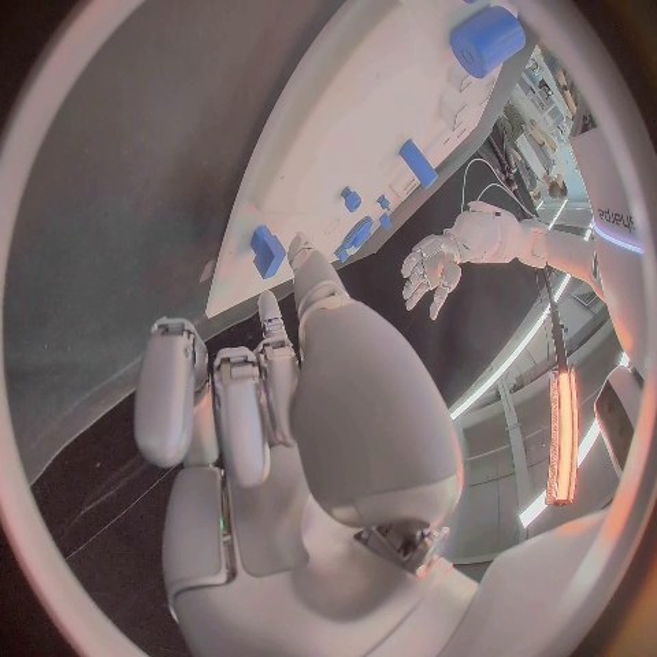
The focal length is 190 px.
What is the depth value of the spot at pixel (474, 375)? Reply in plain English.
Close to 104.2 centimeters.
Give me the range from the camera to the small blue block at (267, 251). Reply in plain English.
Approximately 12.1 centimeters.
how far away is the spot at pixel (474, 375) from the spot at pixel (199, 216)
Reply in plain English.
~154.0 centimeters
